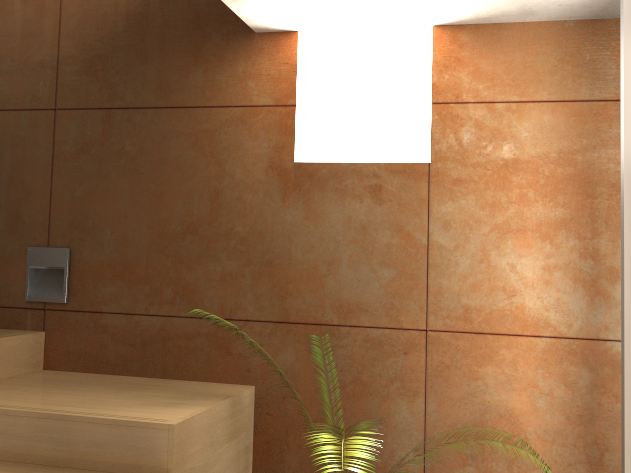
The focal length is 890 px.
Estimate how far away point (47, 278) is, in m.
4.249
